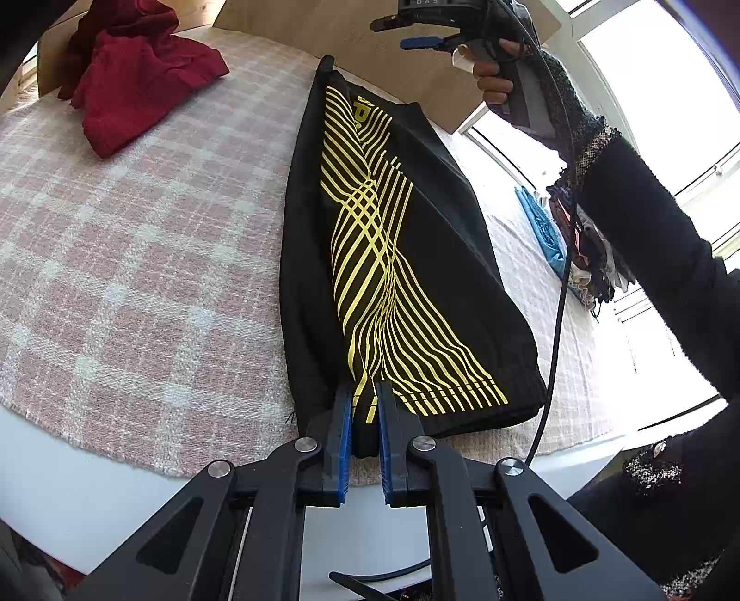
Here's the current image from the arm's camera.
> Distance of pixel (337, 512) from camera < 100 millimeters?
No
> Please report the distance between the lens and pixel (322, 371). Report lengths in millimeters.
Approximately 125 millimeters
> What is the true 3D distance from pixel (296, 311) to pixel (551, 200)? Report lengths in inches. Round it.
Approximately 27 inches
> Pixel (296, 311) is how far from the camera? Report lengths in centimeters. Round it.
Approximately 13 centimeters
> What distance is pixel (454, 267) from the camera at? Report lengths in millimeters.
Approximately 196 millimeters
